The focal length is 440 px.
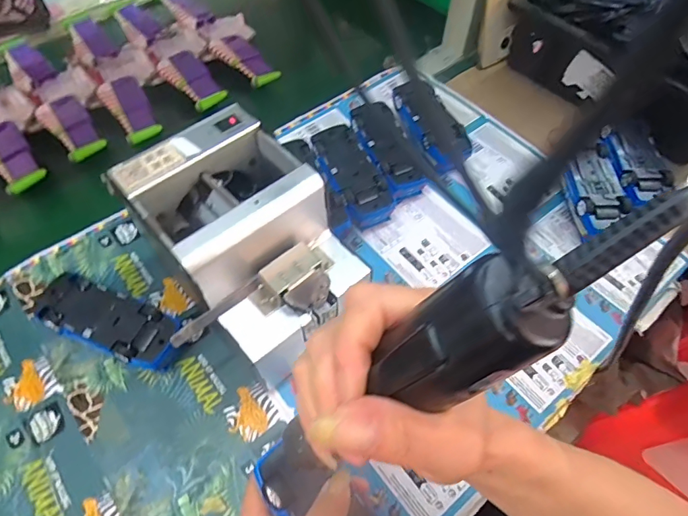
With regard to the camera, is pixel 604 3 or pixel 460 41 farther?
pixel 460 41

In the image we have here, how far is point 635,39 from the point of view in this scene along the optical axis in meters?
0.480

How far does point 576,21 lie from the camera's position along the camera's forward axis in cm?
53.5

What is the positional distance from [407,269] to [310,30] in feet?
2.290

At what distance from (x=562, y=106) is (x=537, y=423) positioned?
438 millimetres

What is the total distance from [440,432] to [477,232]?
0.353m

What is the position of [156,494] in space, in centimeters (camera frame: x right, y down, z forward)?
(-15.0, 18.9, 35.0)

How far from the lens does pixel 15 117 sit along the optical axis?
1.841 ft

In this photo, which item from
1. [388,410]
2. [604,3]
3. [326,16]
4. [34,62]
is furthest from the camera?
[326,16]

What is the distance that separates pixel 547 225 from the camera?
488 mm

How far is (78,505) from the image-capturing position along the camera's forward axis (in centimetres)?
34.7

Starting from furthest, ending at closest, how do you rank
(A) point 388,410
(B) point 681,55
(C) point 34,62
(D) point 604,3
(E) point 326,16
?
(E) point 326,16
(C) point 34,62
(D) point 604,3
(B) point 681,55
(A) point 388,410

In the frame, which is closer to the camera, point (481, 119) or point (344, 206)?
point (344, 206)

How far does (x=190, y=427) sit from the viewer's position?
0.378 meters

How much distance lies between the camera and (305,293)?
0.347m

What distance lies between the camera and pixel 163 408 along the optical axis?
38.6cm

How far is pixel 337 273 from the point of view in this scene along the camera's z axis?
1.192 feet

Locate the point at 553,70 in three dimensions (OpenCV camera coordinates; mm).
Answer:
(285, -255, 596)

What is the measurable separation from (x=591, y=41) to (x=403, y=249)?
346 mm

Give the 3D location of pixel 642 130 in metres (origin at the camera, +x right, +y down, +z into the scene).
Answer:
(0.358, -0.153, 0.524)

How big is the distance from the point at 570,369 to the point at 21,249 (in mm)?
653

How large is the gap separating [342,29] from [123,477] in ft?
2.805

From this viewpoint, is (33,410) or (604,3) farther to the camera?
(604,3)
